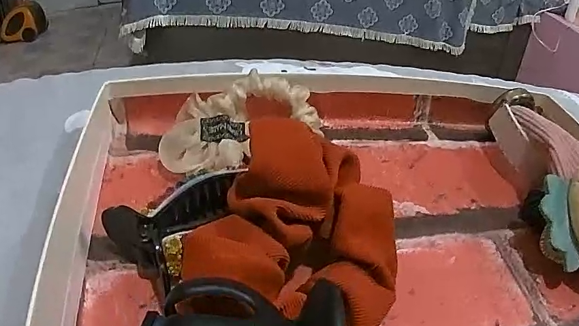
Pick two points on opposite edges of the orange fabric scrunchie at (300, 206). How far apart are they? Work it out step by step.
True span: about 6.7 cm
Opposite edges: (229, 195), (397, 264)
Apparent span = sqrt((397 - 229)^2 + (264 - 195)^2) = 182 px
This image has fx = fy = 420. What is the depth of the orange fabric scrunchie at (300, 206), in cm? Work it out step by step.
Depth = focal length * true span / apparent span = 420 * 6.7 / 182 = 15.5 cm
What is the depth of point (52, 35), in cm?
252.2
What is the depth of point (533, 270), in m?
0.174
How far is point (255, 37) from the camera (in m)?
1.341
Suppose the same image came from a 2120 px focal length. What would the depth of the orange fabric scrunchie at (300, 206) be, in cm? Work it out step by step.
Depth = focal length * true span / apparent span = 2120 * 6.7 / 182 = 78.0 cm
